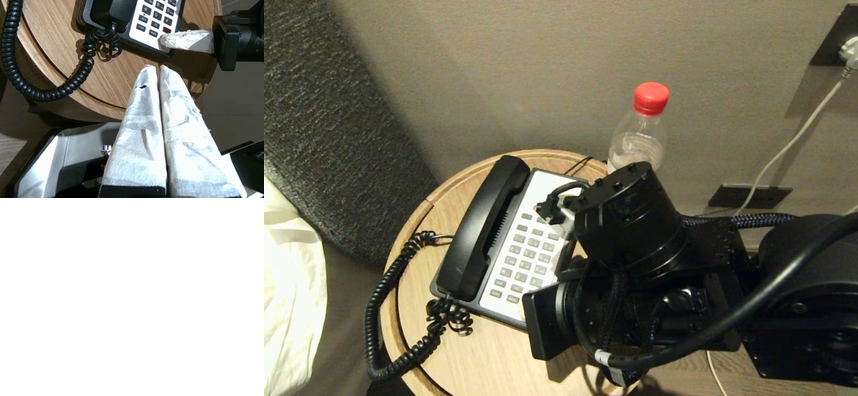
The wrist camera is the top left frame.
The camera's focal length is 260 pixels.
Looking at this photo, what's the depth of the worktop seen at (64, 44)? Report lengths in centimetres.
34.0cm.
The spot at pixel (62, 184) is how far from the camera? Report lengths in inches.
28.6in.
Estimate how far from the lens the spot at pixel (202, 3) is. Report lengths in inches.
20.6in.
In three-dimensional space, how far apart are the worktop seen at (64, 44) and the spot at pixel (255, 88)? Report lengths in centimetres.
98.7cm.
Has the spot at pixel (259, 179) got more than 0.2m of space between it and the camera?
Yes.
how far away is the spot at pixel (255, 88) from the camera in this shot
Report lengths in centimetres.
111.0cm.
